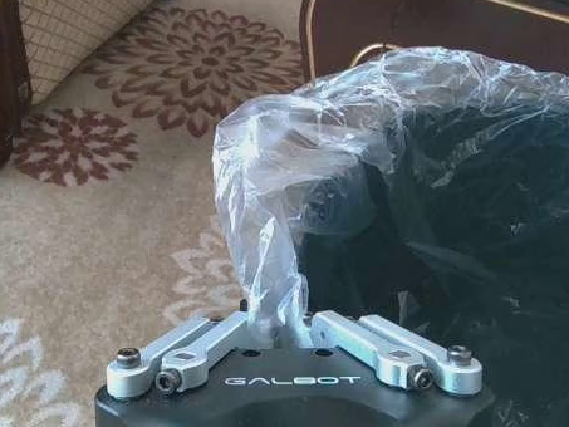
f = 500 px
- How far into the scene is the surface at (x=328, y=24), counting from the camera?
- 25.9 inches
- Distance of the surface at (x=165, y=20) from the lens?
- 49.2 inches
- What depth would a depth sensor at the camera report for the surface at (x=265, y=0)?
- 58.4 inches
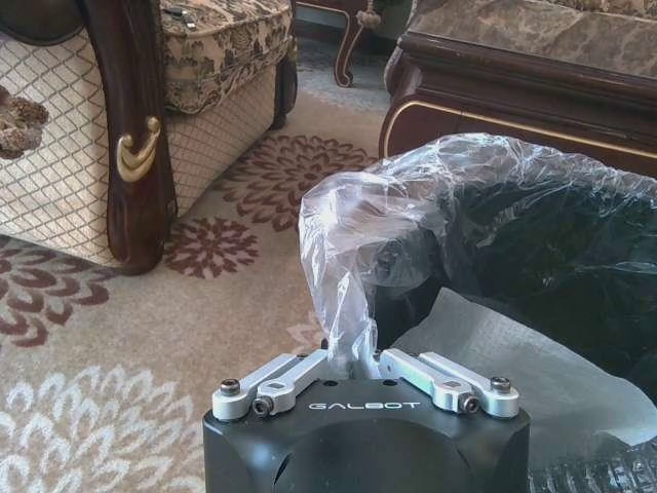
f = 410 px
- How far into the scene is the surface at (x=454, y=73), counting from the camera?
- 24.0 inches
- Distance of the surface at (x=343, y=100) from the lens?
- 70.7 inches
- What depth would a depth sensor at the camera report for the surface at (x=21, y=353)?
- 26.4 inches
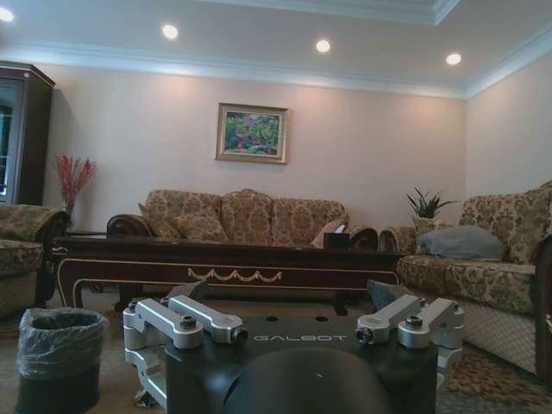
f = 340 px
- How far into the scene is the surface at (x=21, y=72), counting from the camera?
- 125.8 inches
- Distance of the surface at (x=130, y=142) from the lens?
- 145.2 inches
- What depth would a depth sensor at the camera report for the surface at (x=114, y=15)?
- 123.9 inches
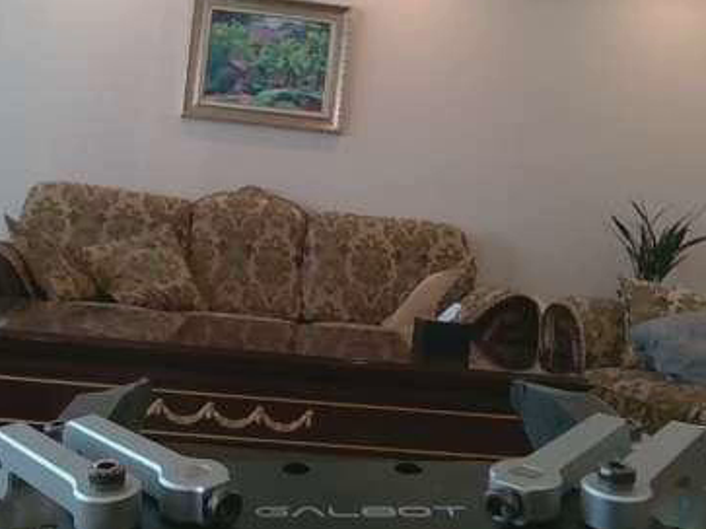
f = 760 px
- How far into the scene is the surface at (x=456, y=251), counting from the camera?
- 140.3 inches
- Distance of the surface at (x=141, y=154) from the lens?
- 143.6 inches
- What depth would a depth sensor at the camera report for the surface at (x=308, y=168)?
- 148.7 inches
